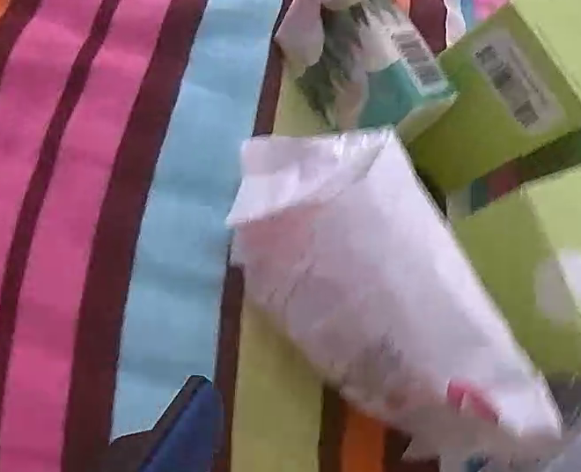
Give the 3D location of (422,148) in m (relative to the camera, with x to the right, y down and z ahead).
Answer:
(0.053, -0.036, 0.212)

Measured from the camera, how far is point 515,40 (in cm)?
15.2

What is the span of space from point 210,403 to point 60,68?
13.7 centimetres

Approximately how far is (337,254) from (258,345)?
0.06 meters

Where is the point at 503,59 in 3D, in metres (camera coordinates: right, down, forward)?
(0.067, -0.058, 0.159)

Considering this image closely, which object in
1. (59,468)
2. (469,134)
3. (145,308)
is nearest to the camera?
(59,468)

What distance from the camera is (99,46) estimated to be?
188 mm

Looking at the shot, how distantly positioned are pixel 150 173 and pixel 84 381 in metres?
0.07

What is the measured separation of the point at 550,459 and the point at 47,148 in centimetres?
19.3

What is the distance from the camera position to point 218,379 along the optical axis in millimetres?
167

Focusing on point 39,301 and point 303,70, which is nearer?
point 39,301

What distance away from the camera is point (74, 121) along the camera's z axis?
0.18 metres

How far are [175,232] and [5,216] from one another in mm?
59

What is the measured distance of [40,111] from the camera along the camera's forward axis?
173 millimetres

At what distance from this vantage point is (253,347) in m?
0.17

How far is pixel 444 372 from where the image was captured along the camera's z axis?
0.372 ft

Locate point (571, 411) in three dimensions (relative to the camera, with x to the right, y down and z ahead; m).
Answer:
(0.087, 0.056, 0.147)

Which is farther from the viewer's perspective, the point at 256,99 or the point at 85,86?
the point at 256,99

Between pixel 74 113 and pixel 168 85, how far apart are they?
0.04 metres

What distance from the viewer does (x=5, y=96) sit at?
17.0 centimetres

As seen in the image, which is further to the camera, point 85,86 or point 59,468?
point 85,86

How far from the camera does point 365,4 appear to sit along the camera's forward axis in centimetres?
17.0

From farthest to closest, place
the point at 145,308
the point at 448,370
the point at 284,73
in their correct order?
the point at 284,73 → the point at 145,308 → the point at 448,370
